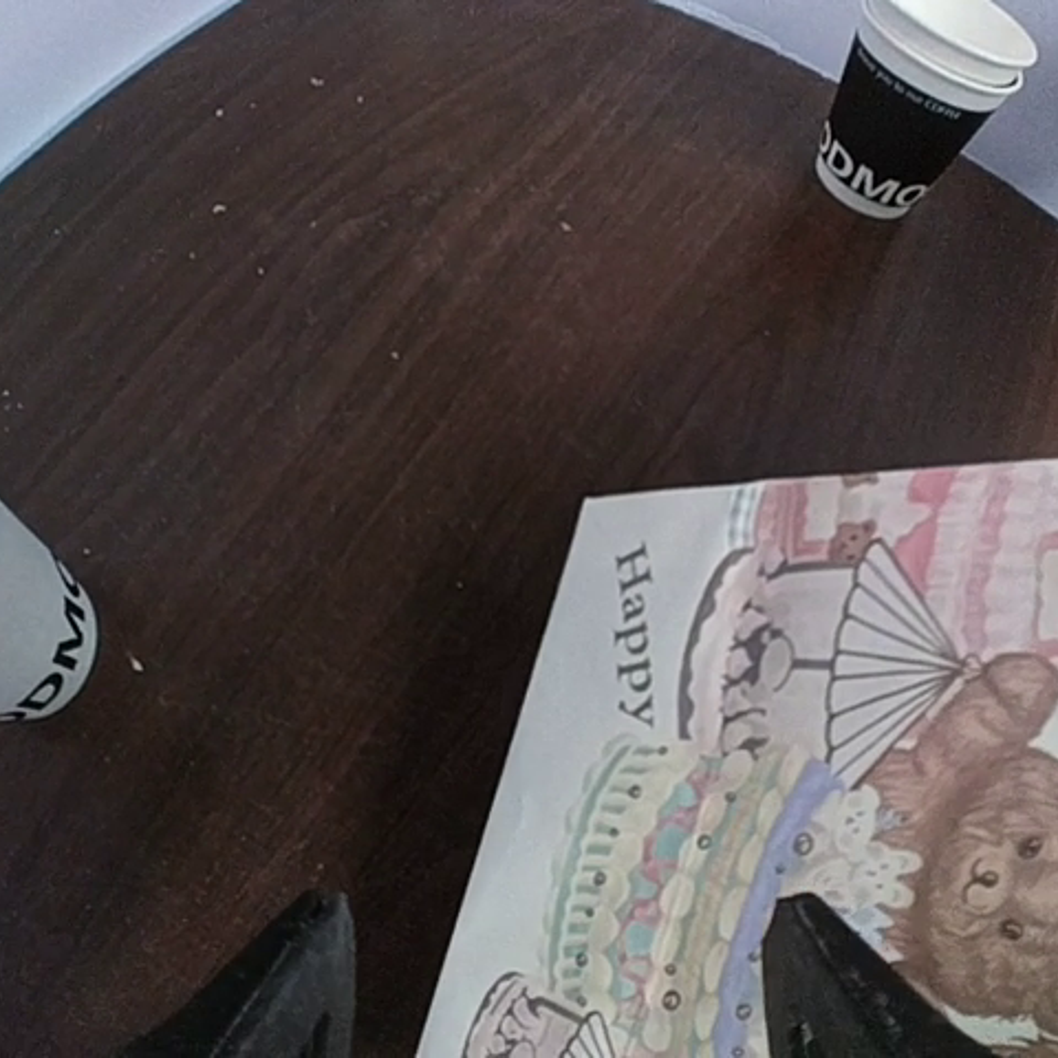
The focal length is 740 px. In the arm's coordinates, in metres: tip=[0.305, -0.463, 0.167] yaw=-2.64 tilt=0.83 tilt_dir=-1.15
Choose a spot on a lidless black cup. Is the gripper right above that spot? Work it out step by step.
Lidless black cup: pixel (922, 100)
Spot straight below the gripper: (519, 886)
Error right in the image: about 0.173 m
Error up in the image: about 0.313 m
Image right, in the arm's axes = (cos(yaw), sin(yaw)) = (cos(-2.64), sin(-2.64)) = (-0.877, -0.481)
Image up, in the arm's axes = (-sin(yaw), cos(yaw)) = (0.481, -0.877)
Move = error right * image right + error up * image up = 0.173 * (-0.877, -0.481) + 0.313 * (0.481, -0.877) = (-0.001, -0.358) m
Goal = tip + move = (0.305, -0.463) + (-0.001, -0.358) = (0.304, -0.821) m
Length of the move = sqrt((-0.001)^2 + (-0.358)^2) = 0.358 m
Lined up (within 0.02 m)? 0.358 >= 0.02, so no
